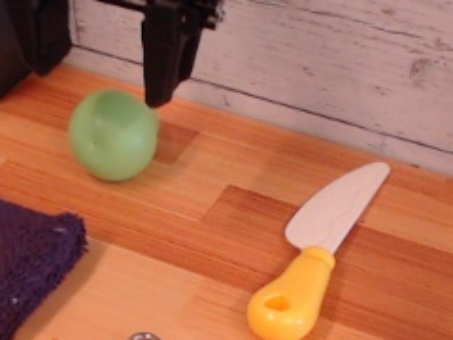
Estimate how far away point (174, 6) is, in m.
0.434
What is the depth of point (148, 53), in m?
0.453
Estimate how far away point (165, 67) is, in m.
0.454
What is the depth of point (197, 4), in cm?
44.0
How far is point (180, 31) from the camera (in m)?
0.443
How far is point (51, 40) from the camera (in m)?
0.487
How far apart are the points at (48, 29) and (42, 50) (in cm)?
0.9
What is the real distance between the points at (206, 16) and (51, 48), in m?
0.082
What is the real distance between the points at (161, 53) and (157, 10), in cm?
1.9
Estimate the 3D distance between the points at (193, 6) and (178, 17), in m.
0.008
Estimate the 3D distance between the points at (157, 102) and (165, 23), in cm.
3.9
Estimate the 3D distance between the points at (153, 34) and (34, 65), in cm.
6.5
